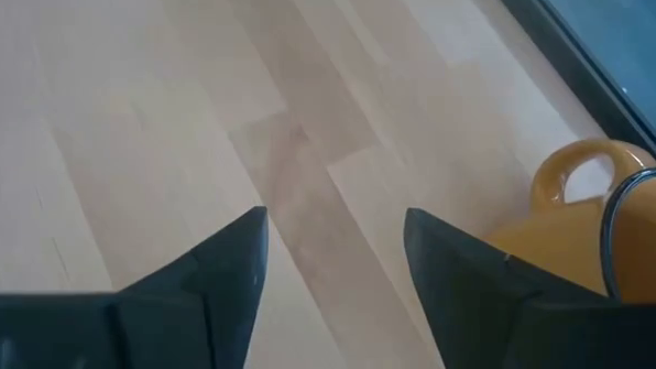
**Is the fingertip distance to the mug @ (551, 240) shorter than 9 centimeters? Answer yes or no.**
No

